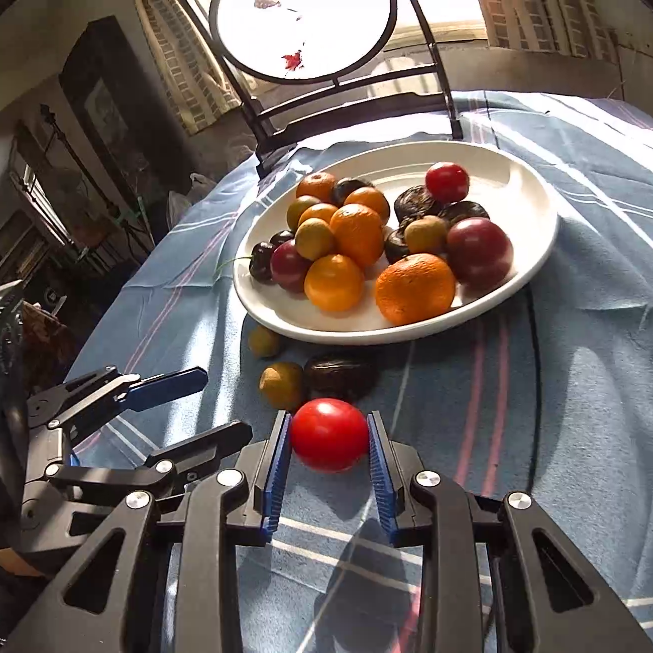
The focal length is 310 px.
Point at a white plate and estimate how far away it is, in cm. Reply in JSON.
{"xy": [513, 193], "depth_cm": 19.9}
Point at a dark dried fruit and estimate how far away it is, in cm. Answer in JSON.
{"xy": [346, 377], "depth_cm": 15.0}
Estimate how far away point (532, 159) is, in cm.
25.0
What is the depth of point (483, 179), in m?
0.226
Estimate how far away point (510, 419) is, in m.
0.128
